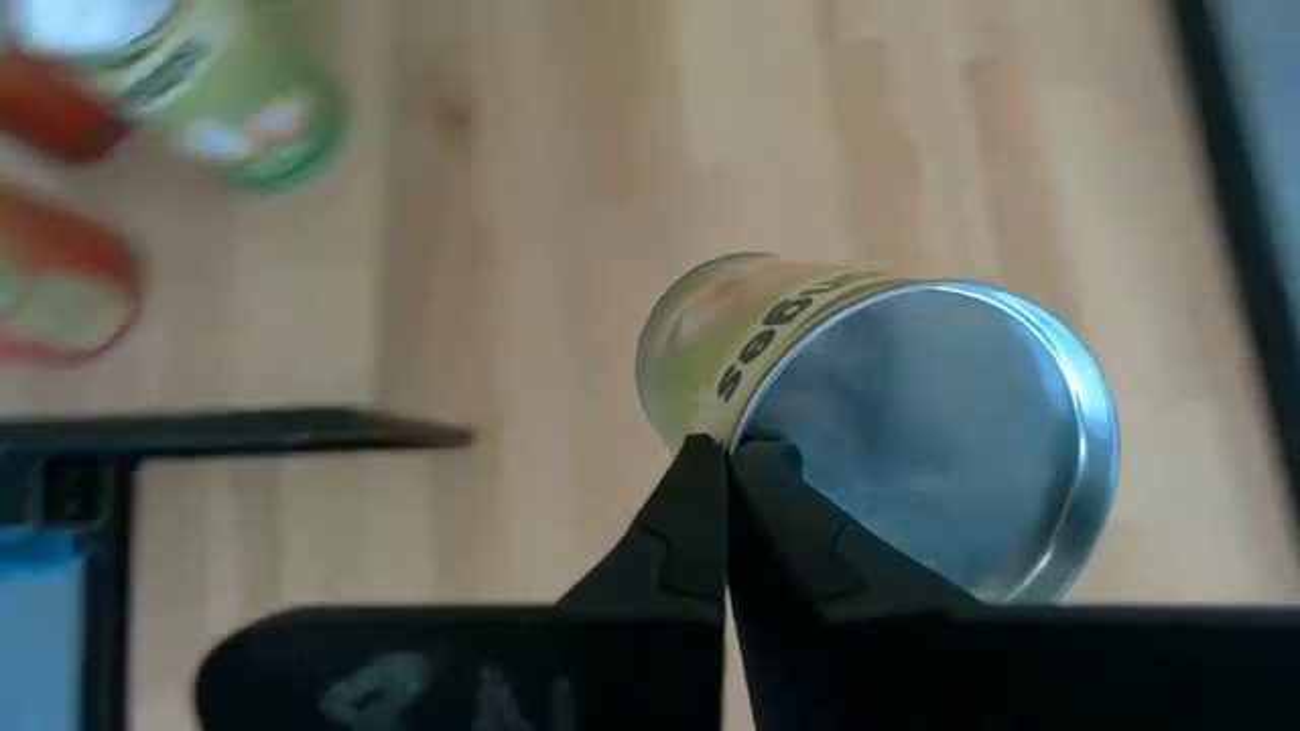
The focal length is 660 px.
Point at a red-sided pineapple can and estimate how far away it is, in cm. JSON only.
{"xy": [70, 275], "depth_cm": 25.4}
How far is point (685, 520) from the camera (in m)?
0.074
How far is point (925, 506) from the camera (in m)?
0.130
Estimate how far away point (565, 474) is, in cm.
41.1
